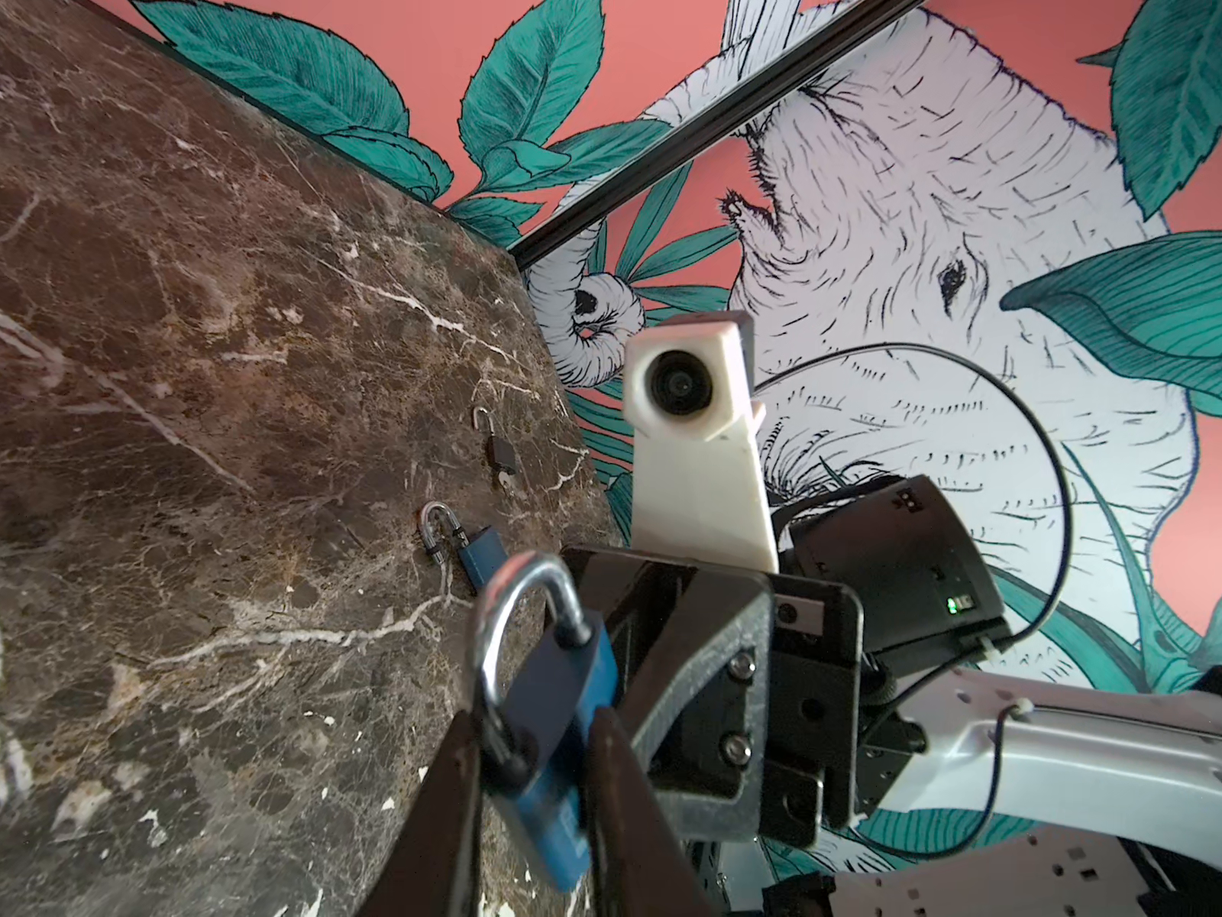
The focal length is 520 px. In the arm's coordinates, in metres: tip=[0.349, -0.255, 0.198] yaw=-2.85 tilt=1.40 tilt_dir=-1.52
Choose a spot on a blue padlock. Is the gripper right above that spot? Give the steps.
Blue padlock: pixel (557, 811)
Spot straight below the gripper: (533, 740)
Offset right in the image ≈ 0.006 m
Offset up in the image ≈ -0.009 m
Image right, in the arm's axes = (cos(yaw), sin(yaw)) = (cos(-2.85), sin(-2.85)) = (-0.958, -0.287)
Image up, in the arm's axes = (-sin(yaw), cos(yaw)) = (0.287, -0.958)
Move = offset right × image right + offset up × image up = 0.006 × (-0.958, -0.287) + (-0.009) × (0.287, -0.958) = (-0.008, 0.007) m
Goal = tip + move = (0.349, -0.255) + (-0.008, 0.007) = (0.341, -0.248) m
Distance to move = √((-0.008)² + 0.007²) = 0.011 m
Lined up (within 0.02 m)? 0.011 < 0.02, so yes
